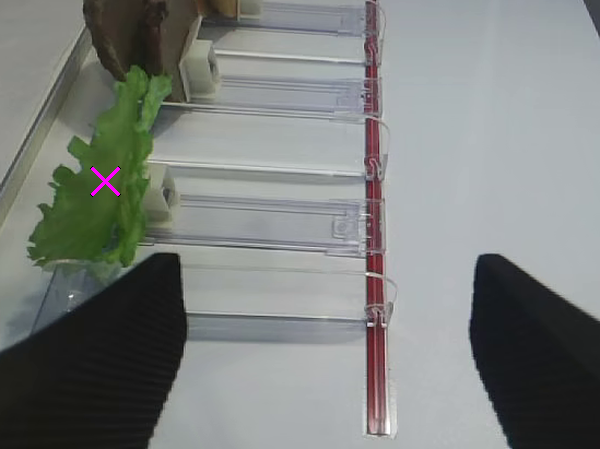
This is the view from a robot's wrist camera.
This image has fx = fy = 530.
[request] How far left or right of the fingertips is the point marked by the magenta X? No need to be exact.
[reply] 4 inches left.
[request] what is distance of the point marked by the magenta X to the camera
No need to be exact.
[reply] 10 inches.
